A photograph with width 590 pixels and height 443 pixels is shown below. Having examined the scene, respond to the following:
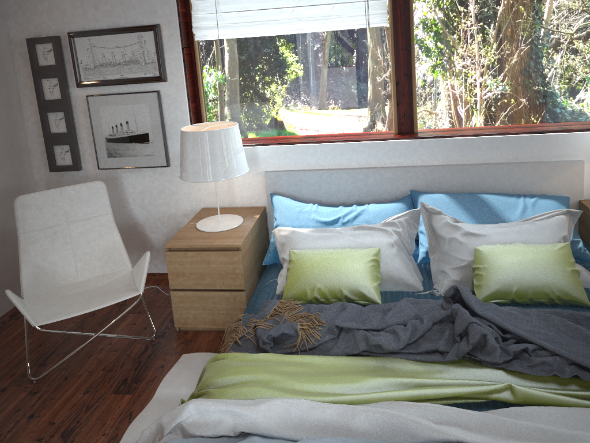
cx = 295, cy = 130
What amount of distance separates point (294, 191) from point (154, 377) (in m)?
1.29

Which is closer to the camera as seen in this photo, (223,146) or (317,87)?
(223,146)

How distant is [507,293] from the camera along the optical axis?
2232 mm

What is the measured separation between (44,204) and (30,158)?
701mm

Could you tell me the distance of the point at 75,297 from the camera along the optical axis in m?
2.71

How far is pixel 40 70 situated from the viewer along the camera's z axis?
3.28 metres

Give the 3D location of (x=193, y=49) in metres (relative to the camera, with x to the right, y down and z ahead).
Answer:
(-0.66, -0.52, 3.28)

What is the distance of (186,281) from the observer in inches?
108

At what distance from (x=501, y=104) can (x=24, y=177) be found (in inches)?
124

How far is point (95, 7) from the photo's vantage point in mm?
3199

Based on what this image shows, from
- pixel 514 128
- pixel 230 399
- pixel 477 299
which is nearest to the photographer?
pixel 230 399

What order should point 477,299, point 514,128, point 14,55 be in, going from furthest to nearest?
point 14,55 > point 514,128 > point 477,299

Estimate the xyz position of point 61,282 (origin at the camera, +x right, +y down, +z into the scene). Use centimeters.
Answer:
(-133, 87, 285)

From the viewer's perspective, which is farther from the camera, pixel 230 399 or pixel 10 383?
pixel 10 383

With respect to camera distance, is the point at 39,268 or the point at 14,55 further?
the point at 14,55

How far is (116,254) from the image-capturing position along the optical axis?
2983mm

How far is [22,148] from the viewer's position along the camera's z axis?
133 inches

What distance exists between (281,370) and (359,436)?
1.20 feet

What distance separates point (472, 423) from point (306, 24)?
2.25m

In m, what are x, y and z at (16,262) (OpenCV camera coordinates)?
(-1.82, 0.86, 3.29)

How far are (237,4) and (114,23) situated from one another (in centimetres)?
79

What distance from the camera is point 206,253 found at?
106 inches

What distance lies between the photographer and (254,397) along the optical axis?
65.6 inches
